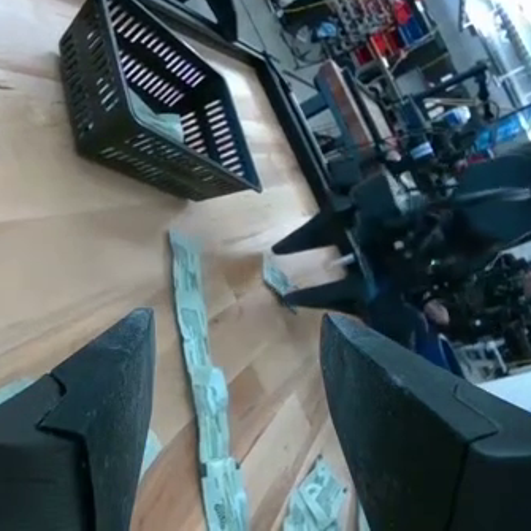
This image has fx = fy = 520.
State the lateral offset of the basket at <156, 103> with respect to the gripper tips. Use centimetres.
Around 4.6 centimetres to the left.
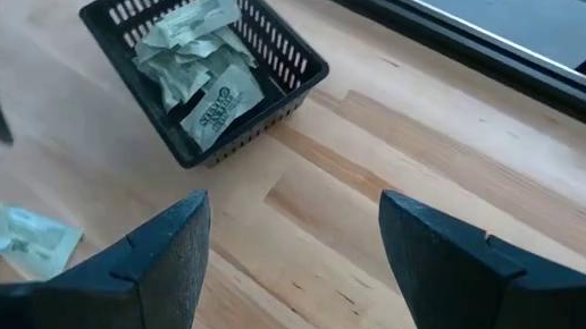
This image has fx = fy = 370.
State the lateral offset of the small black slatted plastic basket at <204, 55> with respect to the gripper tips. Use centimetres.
Around 5.6 centimetres to the left.
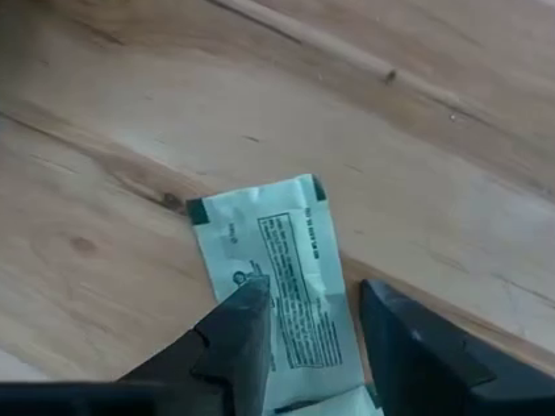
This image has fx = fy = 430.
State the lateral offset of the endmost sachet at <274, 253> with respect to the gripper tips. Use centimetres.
Around 1.2 centimetres to the left.
